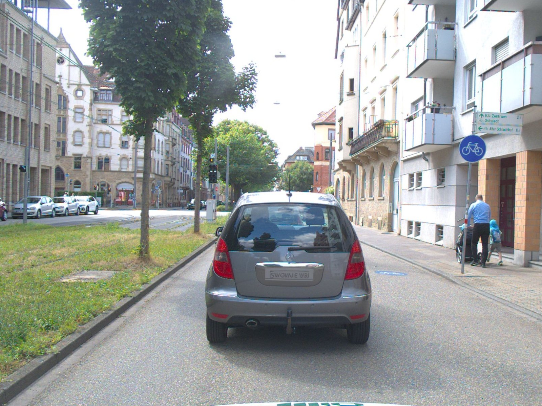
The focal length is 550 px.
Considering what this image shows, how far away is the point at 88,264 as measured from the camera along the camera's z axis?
38.2ft

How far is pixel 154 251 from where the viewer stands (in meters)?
14.7

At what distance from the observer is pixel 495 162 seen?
16166mm

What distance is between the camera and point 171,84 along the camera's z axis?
1141cm

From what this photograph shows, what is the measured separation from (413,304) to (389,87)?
76.0ft

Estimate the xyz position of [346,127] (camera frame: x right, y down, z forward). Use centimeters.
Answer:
(566, -542, 4088)

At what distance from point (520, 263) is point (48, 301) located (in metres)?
11.5

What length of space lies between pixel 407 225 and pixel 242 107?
9748 millimetres

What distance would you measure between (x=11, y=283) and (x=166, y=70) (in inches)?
192

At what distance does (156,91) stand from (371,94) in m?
25.1

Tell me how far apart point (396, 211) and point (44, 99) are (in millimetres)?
33644

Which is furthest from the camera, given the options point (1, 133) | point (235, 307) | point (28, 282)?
point (1, 133)

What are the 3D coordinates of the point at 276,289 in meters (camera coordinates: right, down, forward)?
(0.05, 0.82, 5.44)

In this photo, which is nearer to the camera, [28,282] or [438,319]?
[438,319]

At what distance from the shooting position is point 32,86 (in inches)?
1806

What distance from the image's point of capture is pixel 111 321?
681 cm

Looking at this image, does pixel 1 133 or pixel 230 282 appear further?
pixel 1 133

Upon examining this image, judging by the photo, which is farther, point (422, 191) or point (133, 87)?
point (422, 191)

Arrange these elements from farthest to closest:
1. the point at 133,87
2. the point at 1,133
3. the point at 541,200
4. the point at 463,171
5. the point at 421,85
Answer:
1. the point at 1,133
2. the point at 421,85
3. the point at 463,171
4. the point at 541,200
5. the point at 133,87

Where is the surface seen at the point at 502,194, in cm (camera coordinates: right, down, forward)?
(803, -29, 1869)

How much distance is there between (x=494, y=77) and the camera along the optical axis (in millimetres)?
13196

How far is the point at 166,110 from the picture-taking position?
1178cm

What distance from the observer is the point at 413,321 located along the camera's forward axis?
7131mm
